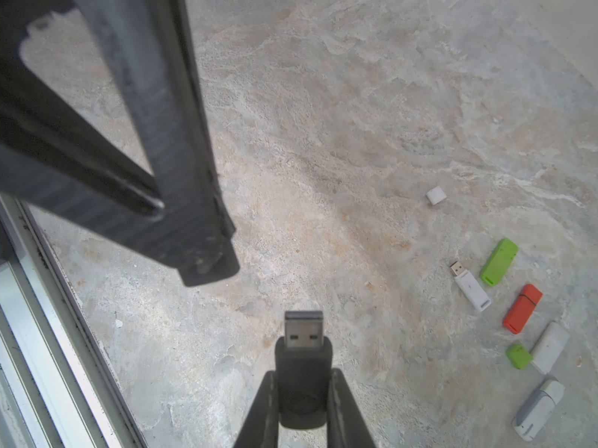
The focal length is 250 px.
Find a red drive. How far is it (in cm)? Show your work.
Position in the image: (530, 296)
Endpoints: (509, 329), (535, 287)
Apparent size = √((535 − 509)² + (329 − 287)²) = 49 px
Actual size ≈ 5.6 cm
Distance from the camera = focal length × actual size ÷ apparent size = 250 × 5.6 ÷ 49 = 28.6 cm
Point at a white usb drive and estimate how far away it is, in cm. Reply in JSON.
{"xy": [465, 280], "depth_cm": 28.2}
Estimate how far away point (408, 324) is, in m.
0.27
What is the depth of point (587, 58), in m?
0.36
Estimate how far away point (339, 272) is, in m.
0.28
